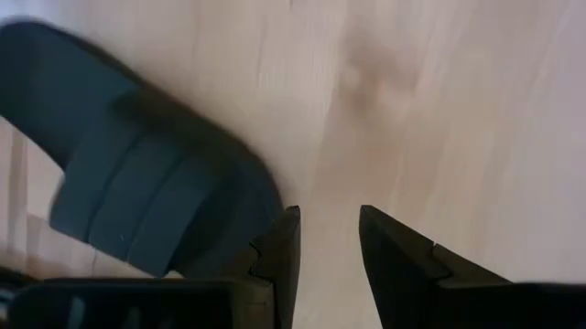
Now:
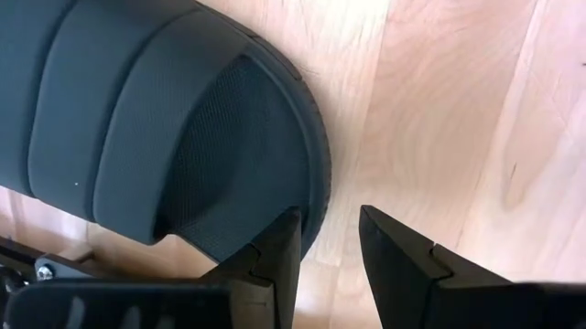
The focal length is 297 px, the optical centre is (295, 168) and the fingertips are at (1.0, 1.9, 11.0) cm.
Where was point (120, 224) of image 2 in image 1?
[145, 263]
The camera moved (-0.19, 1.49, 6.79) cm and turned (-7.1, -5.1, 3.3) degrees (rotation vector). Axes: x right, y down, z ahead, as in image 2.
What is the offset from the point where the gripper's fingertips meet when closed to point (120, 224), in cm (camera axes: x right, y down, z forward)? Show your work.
In image 1: (145, 263)
Lens distortion: small
Without the rotation = (145, 263) rotated by (7.1, 5.1, -3.3) degrees = (185, 228)
Disparity in x = 185 - 120 = 65 px
Pixels from centre = 185 - 295 = -110 px
Depth = (focal length × move right - pixels from centre × move ahead) / disparity = (297 × (-0.19) - (-110) × 6.79) / 65 = (-56.43 - (-746.9)) / 65 = 690.47 / 65 = 10.6 cm
Right of the camera = (x - centre x) × depth / focal length = (120 - 295) × 10.6 / 297 = -6.2 cm
Down from the camera = (y - centre y) × depth / focal length = (224 - 168) × 10.6 / 297 = 2.0 cm
Offset = (right, down, depth) - fingertips = (-6.2, 2.0, 10.6) - (1.0, 1.9, 11.0) = (-7.2, 0.1, -0.4) cm
If I closed now, would that point be between the fingertips? no
